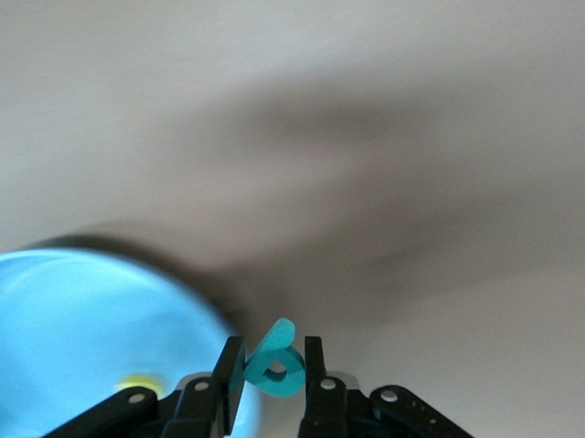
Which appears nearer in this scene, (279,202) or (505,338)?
(279,202)

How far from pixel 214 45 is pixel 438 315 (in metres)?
0.188

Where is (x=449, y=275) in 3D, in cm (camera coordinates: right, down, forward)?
(8.6, 2.9, 19.7)

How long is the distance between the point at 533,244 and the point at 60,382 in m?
0.304

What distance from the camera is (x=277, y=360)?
15.0cm

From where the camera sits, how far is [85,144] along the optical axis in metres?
0.183

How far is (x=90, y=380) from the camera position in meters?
0.234

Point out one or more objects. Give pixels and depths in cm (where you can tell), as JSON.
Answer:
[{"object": "teal letter", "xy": [275, 366], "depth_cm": 15.7}, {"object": "yellow letter", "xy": [138, 380]}]

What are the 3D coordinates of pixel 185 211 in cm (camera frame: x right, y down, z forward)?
(-6.0, -0.6, 19.2)

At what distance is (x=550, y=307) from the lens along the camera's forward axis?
20.0cm

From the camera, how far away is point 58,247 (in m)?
0.206

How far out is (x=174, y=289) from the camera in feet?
0.597

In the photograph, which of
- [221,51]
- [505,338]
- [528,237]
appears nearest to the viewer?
[221,51]

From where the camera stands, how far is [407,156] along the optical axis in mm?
175

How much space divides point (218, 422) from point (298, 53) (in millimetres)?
151

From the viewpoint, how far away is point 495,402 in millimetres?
229

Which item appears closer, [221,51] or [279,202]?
[221,51]

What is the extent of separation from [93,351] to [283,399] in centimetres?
12.7
